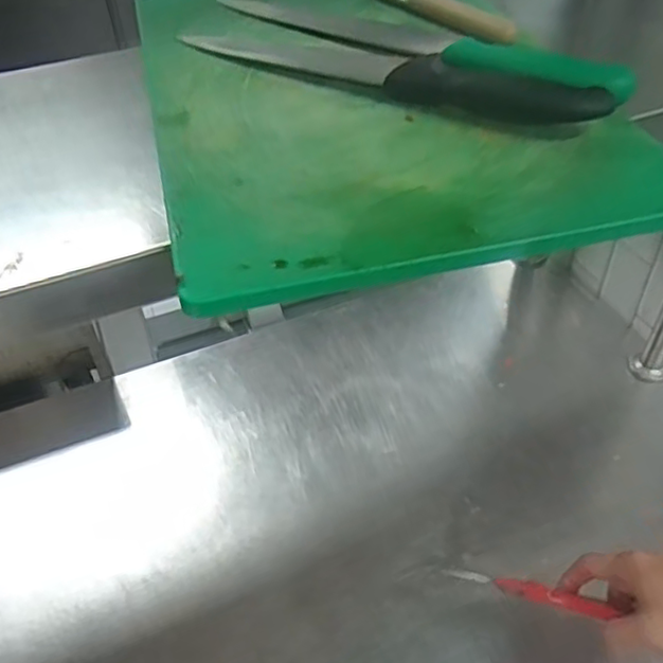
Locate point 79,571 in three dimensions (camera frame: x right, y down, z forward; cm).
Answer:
(-24.4, 23.2, 65.4)

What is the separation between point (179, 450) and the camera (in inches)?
29.95

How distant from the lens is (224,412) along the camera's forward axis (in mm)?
789

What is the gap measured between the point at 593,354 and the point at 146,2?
638 mm

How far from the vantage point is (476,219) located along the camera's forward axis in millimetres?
368

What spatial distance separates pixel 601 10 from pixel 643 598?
0.637 meters

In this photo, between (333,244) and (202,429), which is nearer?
(333,244)

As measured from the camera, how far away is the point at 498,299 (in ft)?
3.040

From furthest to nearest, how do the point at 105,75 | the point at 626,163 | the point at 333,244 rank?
1. the point at 105,75
2. the point at 626,163
3. the point at 333,244

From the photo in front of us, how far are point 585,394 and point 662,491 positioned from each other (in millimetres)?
137

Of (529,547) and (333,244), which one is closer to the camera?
(333,244)

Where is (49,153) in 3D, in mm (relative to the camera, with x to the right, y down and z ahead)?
(-194, -122, 463)

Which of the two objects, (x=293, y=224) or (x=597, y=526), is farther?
(x=597, y=526)

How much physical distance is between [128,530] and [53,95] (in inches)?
16.49

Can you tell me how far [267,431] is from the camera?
0.764 meters

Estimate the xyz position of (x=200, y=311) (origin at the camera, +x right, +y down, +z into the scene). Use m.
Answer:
(-0.064, -0.010, 0.333)

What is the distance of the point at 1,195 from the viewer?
42.9cm

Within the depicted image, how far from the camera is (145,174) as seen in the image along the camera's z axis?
441mm

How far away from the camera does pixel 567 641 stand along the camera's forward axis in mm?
571

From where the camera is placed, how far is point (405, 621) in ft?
1.928

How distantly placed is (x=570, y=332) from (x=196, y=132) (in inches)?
23.53

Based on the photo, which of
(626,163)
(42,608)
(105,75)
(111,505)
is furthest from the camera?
(111,505)

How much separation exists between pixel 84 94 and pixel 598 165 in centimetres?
38.2
